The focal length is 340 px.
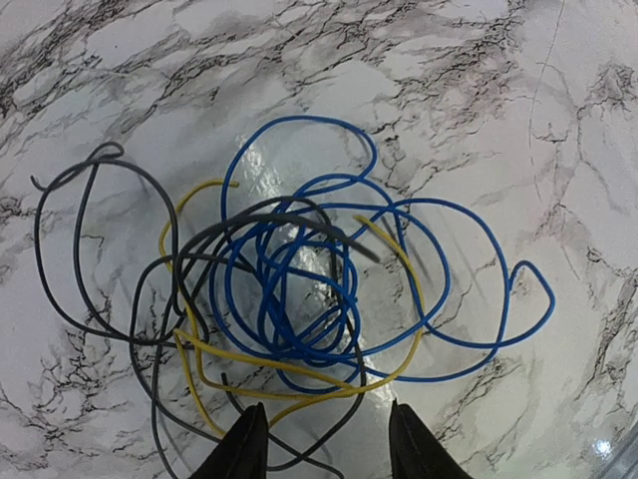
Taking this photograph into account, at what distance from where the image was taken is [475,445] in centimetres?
12.8

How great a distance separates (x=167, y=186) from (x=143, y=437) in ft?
0.366

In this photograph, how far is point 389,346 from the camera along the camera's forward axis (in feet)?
0.432

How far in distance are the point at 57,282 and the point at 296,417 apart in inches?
4.90

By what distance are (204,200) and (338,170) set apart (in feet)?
0.189

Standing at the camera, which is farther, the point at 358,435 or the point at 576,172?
the point at 576,172

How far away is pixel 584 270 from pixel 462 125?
104mm

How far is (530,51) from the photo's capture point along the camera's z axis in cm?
16.5

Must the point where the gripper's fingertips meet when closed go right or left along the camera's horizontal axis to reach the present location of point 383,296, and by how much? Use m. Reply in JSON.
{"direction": "right", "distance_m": 0.022}

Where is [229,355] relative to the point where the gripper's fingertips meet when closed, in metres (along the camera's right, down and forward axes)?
(-0.034, -0.016, 0.015)

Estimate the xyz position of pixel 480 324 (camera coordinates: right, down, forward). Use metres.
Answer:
(0.069, 0.035, 0.136)

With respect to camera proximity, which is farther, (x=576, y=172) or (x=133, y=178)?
(x=576, y=172)

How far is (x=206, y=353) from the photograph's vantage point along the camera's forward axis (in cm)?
12.5

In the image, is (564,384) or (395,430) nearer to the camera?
(395,430)

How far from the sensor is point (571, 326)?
0.462ft

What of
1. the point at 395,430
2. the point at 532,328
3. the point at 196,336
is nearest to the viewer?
the point at 395,430

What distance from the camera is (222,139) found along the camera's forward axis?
138 millimetres

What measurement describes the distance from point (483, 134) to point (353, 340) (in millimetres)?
118

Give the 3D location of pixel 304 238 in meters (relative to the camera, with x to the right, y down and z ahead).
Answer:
(-0.008, -0.003, 0.133)

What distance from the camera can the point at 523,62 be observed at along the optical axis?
0.532 ft

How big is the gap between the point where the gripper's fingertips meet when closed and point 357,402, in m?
0.038

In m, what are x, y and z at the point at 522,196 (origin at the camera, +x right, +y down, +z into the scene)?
(0.099, -0.025, 0.147)

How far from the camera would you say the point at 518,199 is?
147 millimetres

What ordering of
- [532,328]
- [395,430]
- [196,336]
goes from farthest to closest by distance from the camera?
1. [532,328]
2. [196,336]
3. [395,430]

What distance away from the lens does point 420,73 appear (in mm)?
152

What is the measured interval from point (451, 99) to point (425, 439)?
0.151 m

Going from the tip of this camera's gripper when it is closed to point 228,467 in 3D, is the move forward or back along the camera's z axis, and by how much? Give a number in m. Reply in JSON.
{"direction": "back", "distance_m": 0.033}
